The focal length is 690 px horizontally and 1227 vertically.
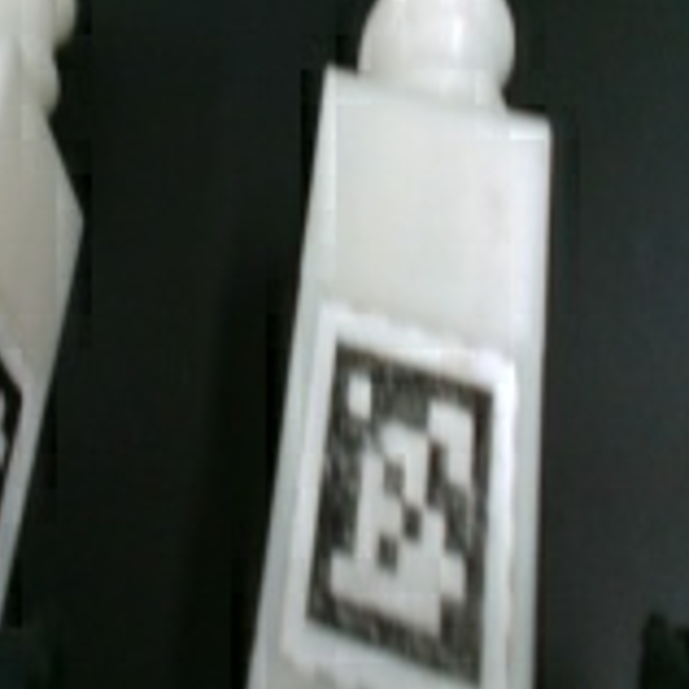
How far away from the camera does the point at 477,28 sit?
0.10 metres

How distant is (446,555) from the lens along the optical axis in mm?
79

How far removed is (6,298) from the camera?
0.328 ft

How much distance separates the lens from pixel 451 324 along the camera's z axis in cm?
8.6

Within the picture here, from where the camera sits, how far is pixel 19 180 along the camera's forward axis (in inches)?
3.94

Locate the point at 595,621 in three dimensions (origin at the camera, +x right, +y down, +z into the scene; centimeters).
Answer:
(3.8, 2.4, 10.9)

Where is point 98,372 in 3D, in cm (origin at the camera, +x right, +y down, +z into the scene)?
(-4.2, 0.3, 11.7)

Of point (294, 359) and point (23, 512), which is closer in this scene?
point (294, 359)

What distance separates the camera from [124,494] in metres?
0.11

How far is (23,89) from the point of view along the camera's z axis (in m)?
0.10

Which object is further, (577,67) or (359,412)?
(577,67)

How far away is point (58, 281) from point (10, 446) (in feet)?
0.06

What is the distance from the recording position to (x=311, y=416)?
3.26 inches

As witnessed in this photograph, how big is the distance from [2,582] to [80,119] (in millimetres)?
50

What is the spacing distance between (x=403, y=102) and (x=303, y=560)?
38mm

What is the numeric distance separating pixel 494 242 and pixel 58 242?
0.07m

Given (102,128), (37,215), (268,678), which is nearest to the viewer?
(268,678)

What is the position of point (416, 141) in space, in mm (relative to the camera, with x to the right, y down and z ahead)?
(10, -15, 92)

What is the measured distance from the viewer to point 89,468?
4.43 inches

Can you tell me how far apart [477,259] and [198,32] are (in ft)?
0.23

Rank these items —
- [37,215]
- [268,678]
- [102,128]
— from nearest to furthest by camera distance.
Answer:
[268,678]
[37,215]
[102,128]

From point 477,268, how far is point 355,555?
0.03 metres

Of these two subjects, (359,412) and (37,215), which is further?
(37,215)
